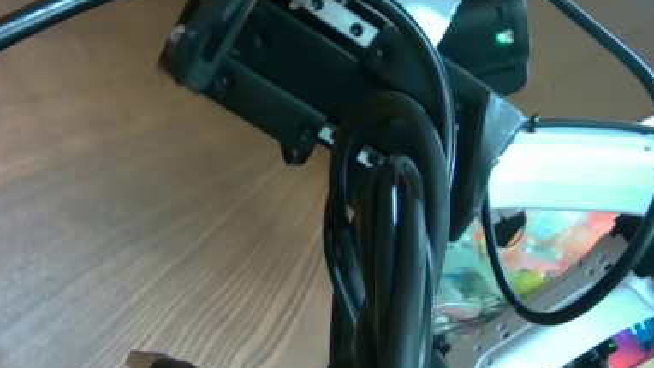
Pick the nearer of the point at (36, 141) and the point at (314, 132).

The point at (314, 132)

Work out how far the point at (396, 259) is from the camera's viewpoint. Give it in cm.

8.4 cm

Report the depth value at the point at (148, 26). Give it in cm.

66.3 cm

